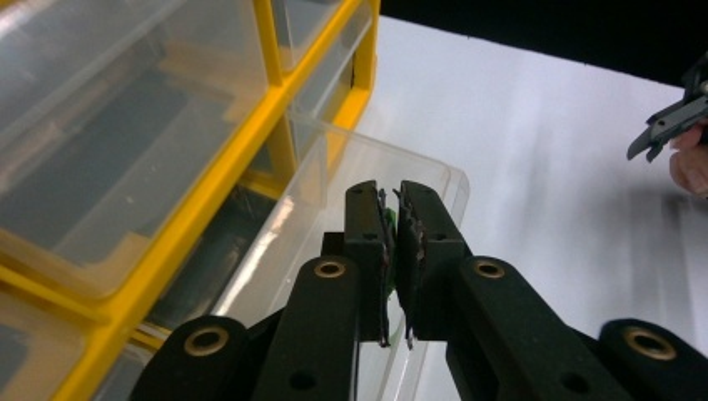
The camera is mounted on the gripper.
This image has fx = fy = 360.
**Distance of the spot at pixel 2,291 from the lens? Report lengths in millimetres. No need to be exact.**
82 mm.

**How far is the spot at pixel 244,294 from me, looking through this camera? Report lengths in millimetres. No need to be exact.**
151 mm.

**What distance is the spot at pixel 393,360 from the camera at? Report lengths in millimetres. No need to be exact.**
129 mm.

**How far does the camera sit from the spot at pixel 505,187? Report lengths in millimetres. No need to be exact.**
298 mm.

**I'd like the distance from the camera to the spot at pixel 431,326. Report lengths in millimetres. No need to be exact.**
82 mm.

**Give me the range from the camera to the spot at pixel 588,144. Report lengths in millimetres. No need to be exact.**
326 mm.

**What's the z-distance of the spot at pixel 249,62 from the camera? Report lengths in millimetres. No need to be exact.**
149 mm.

